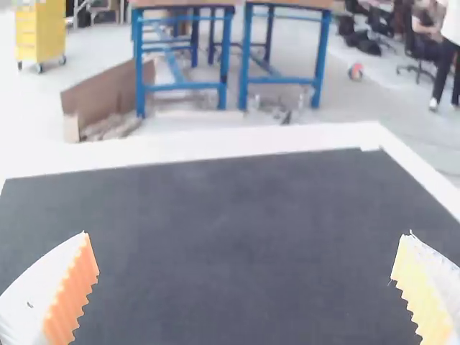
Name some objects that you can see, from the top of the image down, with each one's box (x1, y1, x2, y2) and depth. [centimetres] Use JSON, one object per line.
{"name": "yellow rolling cabinet", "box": [15, 0, 66, 73], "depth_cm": 363.9}
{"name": "blue metal workbench", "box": [208, 1, 331, 110], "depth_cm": 406.7}
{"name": "blue metal workbench", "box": [132, 5, 234, 118], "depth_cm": 465.8}
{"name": "black office chair", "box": [368, 6, 397, 54], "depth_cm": 570.1}
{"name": "black bag", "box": [77, 9, 91, 28], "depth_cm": 597.9}
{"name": "black bag", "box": [338, 16, 354, 37], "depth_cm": 589.3}
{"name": "black bag", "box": [344, 29, 369, 47], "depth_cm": 552.1}
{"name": "black bag", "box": [357, 39, 382, 56], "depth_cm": 524.9}
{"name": "brown cardboard sheet", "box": [60, 60, 155, 142], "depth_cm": 256.4}

